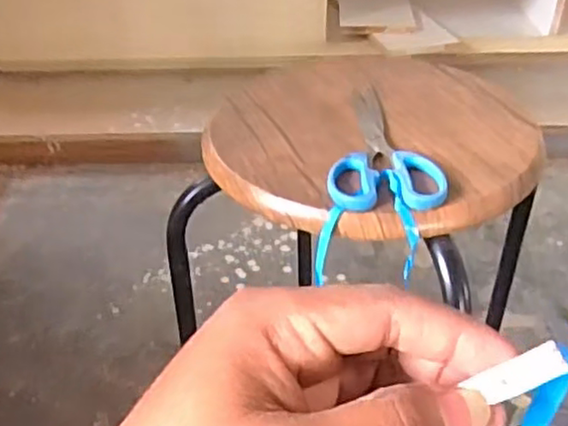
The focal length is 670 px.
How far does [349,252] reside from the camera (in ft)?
3.773

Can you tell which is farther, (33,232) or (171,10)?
(171,10)

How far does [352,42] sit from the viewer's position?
148.4cm

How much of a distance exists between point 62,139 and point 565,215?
38.83 inches

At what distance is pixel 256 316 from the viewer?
0.613ft

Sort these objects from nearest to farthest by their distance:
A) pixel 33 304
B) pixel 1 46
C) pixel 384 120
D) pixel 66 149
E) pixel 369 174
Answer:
1. pixel 369 174
2. pixel 384 120
3. pixel 33 304
4. pixel 66 149
5. pixel 1 46

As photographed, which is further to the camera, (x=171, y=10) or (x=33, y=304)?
(x=171, y=10)

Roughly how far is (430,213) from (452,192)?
2.6cm

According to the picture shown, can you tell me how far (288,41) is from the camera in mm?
1461

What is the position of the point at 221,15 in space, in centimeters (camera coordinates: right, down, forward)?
(-13.4, -42.5, 144.5)

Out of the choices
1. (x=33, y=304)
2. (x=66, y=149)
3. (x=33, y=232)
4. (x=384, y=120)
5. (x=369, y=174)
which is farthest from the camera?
(x=66, y=149)

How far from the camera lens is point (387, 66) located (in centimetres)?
70.2

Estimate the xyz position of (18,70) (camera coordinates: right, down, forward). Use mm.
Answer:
(-641, -344, 1593)

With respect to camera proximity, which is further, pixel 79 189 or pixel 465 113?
pixel 79 189

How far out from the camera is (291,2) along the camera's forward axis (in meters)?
1.424

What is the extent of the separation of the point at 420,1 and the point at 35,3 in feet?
3.368

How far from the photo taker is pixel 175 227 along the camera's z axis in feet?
1.965

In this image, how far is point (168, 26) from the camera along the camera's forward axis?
1481 mm

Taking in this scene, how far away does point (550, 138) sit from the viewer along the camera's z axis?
1.351 metres

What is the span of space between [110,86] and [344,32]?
22.41 inches

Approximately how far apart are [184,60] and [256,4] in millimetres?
221

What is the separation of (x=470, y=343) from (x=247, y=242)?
0.969m

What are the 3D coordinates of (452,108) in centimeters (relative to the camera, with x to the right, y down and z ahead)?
(15.3, -9.5, 62.1)
